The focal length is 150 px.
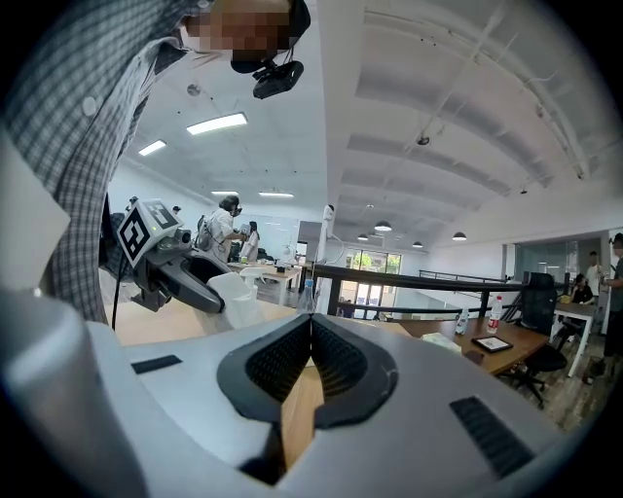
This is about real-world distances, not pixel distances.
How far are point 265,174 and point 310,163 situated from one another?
1.756m

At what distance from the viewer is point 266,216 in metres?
5.781

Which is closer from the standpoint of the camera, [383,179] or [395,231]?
[383,179]

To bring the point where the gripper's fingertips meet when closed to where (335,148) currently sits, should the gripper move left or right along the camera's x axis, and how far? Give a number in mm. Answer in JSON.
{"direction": "right", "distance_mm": 229}

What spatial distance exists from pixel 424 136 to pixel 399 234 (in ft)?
15.719

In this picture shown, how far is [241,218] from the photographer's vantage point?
5.881 meters

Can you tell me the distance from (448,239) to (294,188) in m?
6.923

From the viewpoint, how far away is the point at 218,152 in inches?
140.20

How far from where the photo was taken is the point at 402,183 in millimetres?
3887

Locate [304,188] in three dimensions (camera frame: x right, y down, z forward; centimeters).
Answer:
(-35.7, -215.8, 543.3)

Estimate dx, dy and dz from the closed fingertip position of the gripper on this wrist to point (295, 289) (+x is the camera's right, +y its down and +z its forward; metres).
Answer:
(-0.498, 1.200, 3.898)

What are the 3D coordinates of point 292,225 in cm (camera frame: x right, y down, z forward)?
(-81.1, -75.0, 562.8)

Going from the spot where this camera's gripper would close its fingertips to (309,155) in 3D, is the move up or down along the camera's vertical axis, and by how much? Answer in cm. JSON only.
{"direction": "up", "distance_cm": 247.6}

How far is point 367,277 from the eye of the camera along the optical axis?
90.5cm

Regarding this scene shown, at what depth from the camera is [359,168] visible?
373.4 cm

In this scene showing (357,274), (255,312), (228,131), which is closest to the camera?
(255,312)

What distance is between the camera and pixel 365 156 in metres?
3.227

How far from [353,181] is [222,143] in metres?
4.005

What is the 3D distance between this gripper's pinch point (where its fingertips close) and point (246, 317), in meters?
0.118

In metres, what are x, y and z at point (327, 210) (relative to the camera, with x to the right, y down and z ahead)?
(0.099, -0.240, 1.023)

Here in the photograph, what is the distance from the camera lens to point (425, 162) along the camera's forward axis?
2784 mm

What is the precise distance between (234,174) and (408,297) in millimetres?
8827

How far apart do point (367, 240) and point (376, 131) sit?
4.207 metres

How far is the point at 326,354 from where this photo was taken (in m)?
0.084

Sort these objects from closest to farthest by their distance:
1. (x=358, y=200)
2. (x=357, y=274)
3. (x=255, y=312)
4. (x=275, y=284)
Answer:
(x=255, y=312)
(x=357, y=274)
(x=275, y=284)
(x=358, y=200)

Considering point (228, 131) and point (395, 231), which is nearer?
point (228, 131)

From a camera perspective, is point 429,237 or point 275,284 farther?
point 429,237
